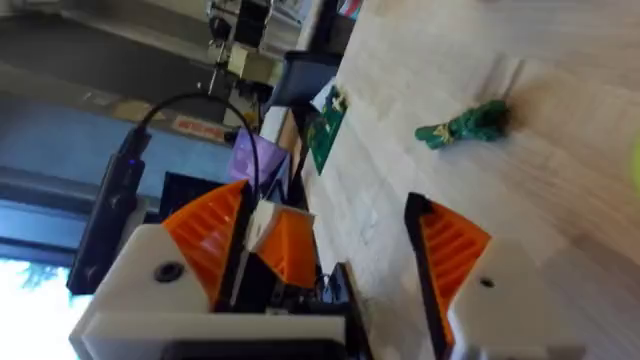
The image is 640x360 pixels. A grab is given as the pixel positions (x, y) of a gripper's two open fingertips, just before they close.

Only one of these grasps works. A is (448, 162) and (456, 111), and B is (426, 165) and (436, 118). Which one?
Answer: A

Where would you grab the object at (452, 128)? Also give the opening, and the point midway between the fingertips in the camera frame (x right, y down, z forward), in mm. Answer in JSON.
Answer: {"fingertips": [[458, 156], [471, 107]], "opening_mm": 48, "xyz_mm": [132, -40, 343]}

